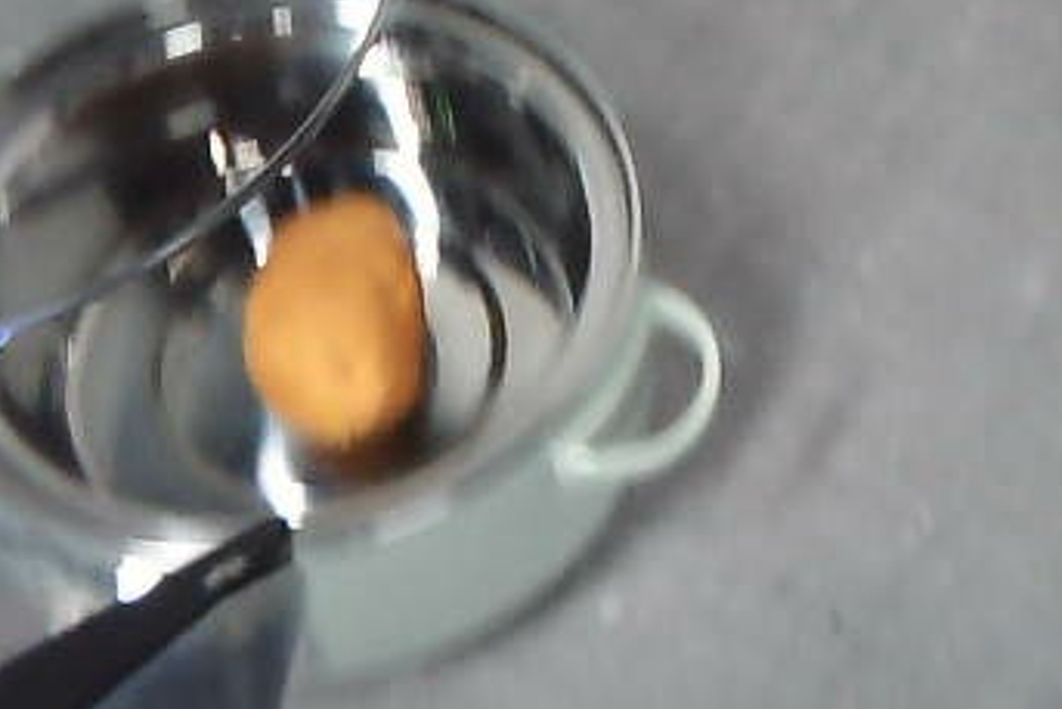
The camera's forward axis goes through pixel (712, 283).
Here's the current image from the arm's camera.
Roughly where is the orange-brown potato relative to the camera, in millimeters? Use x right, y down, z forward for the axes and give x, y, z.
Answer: (-129, 13, 475)
